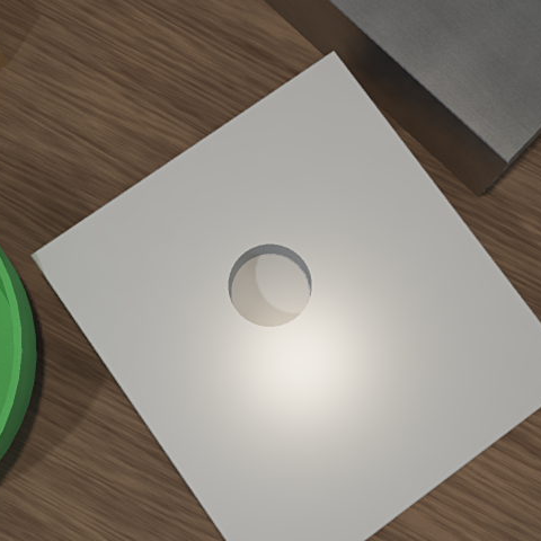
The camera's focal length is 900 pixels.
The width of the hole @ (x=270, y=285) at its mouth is 34 mm.
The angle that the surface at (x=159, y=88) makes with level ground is 0°.
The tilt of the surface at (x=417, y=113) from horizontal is 90°.
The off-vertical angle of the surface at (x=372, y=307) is 90°.
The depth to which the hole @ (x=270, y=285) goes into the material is 21 mm.
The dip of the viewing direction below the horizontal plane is 80°.
